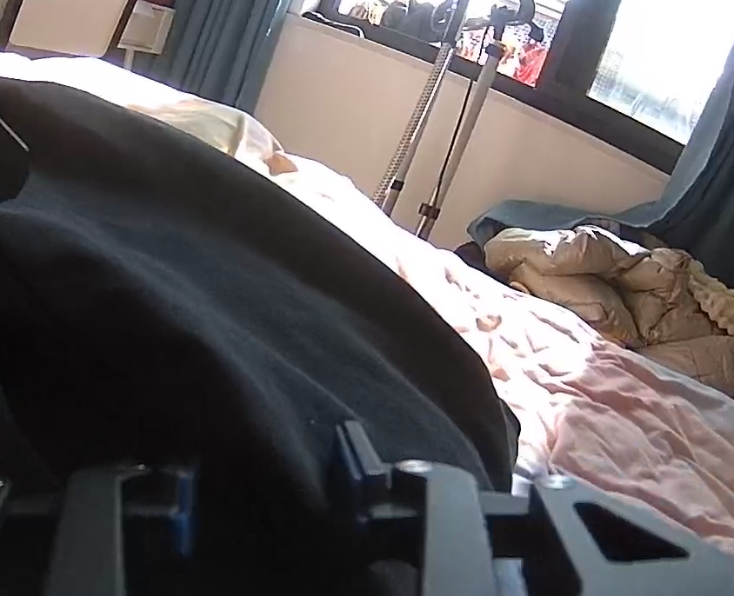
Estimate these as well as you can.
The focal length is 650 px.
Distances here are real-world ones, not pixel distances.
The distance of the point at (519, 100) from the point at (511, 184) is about twenty-seven centimetres.
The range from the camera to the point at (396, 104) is one hundred eighty-two centimetres.
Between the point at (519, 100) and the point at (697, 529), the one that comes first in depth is the point at (697, 529).
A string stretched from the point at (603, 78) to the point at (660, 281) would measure eighty-three centimetres.
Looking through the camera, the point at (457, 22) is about one hundred forty-two centimetres away.
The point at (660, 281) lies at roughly one hundred twenty-three centimetres from the camera.
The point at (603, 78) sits one hundred seventy-eight centimetres from the camera.
